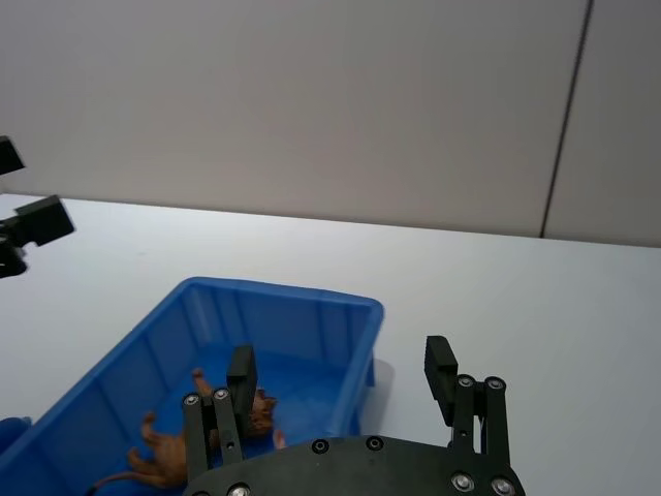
Q: How far does the camera sit from the surface at <544, 345> (mm)?
A: about 355mm
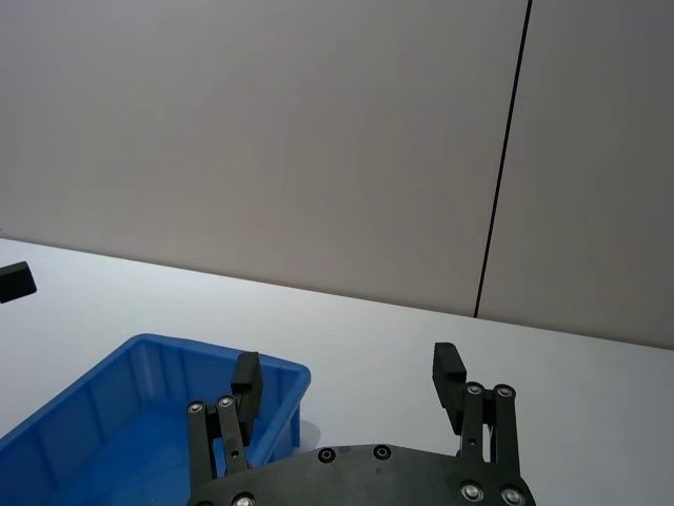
Q: How far does the camera sit from the surface at <186, 43> (mm)?
A: about 545mm
